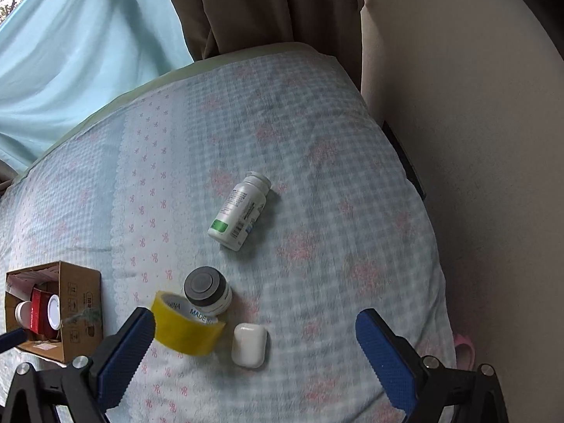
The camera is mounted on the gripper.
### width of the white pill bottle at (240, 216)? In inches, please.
1.9 inches

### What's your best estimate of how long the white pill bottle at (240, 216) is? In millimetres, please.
110 millimetres, roughly.

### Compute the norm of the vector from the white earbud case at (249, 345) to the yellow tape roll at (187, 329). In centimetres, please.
It's about 8.6 centimetres.

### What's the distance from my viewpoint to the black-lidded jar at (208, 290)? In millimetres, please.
280 millimetres from the camera.

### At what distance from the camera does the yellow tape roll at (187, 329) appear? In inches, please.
Depth: 9.5 inches.

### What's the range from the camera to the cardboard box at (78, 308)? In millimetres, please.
Estimated at 314 millimetres.

